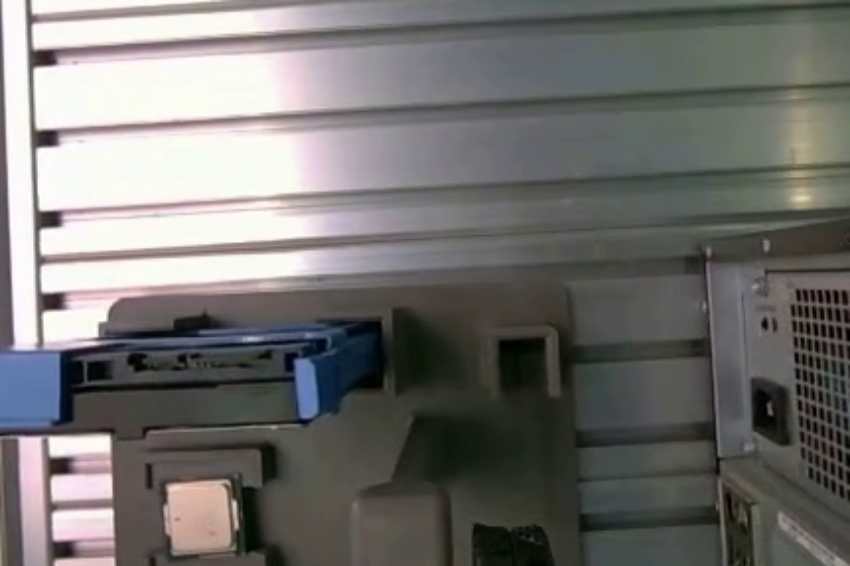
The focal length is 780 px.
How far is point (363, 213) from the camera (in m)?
0.374
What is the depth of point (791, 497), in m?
0.296
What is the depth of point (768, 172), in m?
0.372
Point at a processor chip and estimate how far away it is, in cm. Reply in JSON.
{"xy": [202, 507], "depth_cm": 34.9}
